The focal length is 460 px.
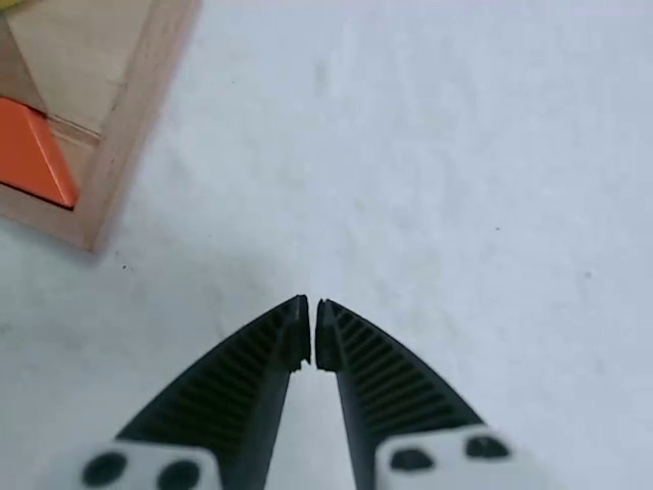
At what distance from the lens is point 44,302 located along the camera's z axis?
6.32 inches

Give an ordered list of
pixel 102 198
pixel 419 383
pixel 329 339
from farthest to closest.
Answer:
pixel 102 198, pixel 329 339, pixel 419 383

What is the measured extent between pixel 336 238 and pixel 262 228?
25mm

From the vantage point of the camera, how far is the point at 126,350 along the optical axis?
0.525 ft

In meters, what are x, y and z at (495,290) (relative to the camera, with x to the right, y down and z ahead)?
(0.058, 0.017, 0.154)

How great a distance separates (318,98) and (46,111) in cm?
9.0

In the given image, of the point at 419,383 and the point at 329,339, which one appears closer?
the point at 419,383

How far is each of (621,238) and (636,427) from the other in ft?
0.212

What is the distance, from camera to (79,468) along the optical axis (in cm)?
7.2

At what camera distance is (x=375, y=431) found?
8.4 cm

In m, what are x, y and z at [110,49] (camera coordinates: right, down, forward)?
(-0.070, -0.063, 0.155)

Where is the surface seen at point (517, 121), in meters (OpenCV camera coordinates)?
(0.064, -0.038, 0.151)

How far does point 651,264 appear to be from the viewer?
0.153m

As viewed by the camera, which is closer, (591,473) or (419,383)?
(419,383)

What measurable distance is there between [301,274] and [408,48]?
0.082 m

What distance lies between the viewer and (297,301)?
0.127 m

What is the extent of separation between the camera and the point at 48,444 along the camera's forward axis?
0.163 metres

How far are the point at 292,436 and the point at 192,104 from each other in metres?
0.117

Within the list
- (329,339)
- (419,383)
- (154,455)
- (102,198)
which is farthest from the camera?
(102,198)

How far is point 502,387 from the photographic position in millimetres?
155

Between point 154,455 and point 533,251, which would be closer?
point 154,455

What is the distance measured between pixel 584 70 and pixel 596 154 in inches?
1.07

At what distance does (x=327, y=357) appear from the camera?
118mm
